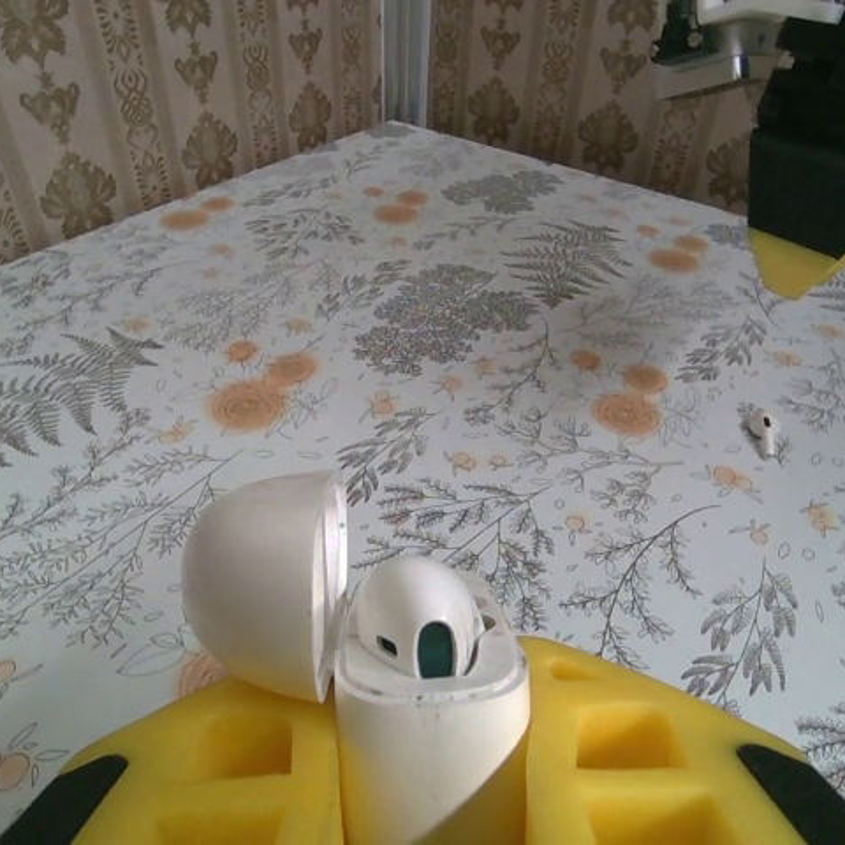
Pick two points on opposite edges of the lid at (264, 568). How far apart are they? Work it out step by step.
Physical size ≈ 2.1 cm
Edges: (264, 481), (264, 687)
Size in the image = 687 - 481 = 206 px
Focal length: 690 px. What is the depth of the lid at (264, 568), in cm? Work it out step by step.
Distance = focal length × physical size / size in the image = 690 × 2.1 / 206 = 7.0 cm
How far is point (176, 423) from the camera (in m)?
0.38
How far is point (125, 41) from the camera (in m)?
0.54
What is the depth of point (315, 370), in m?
0.42
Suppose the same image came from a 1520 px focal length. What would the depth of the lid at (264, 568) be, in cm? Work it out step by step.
Distance = focal length × physical size / size in the image = 1520 × 2.1 / 206 = 15.5 cm
